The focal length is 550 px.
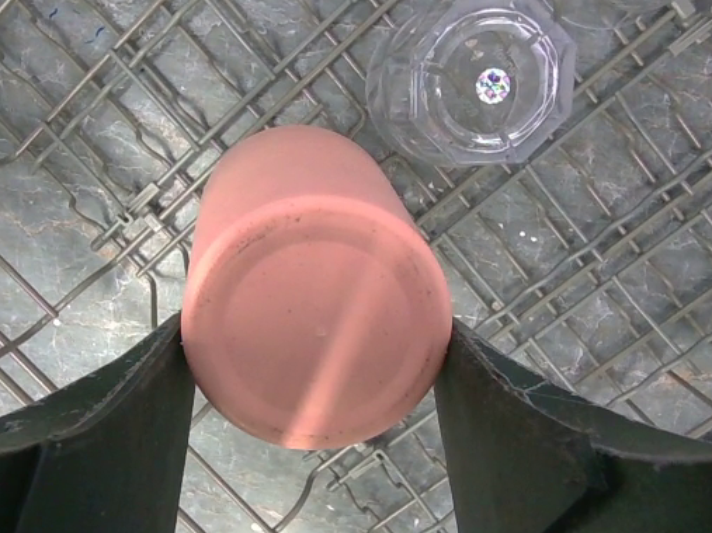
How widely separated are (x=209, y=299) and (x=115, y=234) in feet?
0.797

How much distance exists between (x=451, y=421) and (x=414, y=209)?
20.6cm

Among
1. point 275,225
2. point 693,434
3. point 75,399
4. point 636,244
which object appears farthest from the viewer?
point 693,434

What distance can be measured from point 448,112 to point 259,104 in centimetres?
13.2

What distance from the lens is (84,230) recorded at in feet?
1.076

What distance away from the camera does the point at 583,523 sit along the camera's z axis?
0.066m

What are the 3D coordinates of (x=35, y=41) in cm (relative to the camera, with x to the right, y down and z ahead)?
(-18.3, -12.9, 30.0)

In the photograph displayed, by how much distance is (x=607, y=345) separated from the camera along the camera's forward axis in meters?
0.341

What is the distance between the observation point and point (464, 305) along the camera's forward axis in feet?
1.102

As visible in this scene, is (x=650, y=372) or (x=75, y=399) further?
(x=650, y=372)

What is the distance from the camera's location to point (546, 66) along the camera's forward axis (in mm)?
214

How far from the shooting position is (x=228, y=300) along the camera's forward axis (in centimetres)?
11.5

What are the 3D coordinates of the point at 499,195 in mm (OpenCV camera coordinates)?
(82, -41, 319)

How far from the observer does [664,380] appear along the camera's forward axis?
348 mm

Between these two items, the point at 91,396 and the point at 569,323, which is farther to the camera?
the point at 569,323

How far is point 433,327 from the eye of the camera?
4.84 inches

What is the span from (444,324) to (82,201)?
10.94 inches

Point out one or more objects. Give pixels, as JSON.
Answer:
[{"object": "clear glass", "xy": [471, 80]}]
